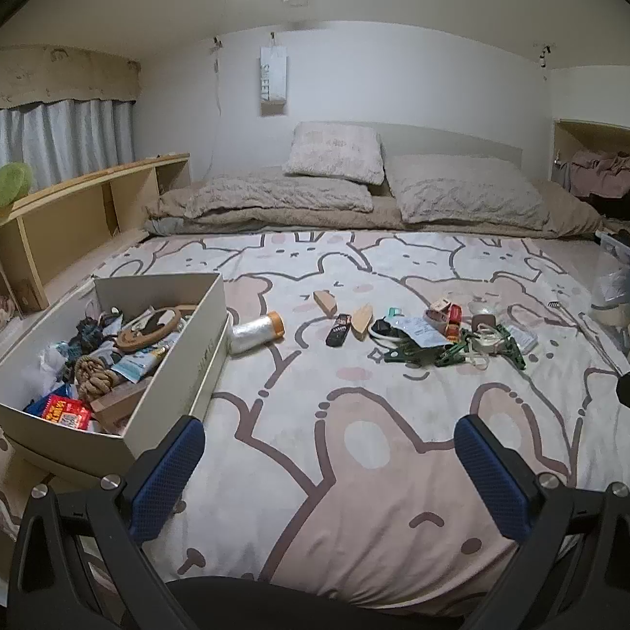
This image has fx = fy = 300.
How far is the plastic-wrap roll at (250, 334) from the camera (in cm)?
46.3
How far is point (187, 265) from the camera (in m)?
0.736
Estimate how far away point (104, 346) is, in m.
0.330
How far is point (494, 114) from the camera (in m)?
1.019
